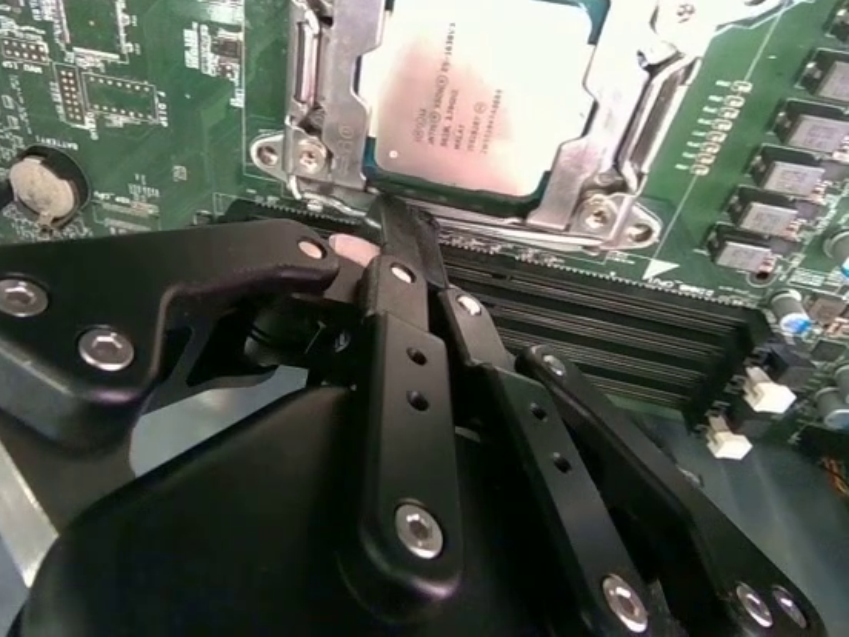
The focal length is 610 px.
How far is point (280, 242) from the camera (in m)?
0.12
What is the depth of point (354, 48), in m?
0.13
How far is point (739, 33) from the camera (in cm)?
11.9
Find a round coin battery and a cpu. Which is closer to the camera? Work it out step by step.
Round coin battery: at (45, 183), depth ≈ 17.4 cm
Cpu: at (486, 90), depth ≈ 12.9 cm
Comparison: 12.9 < 17.4
Closer to the camera: cpu
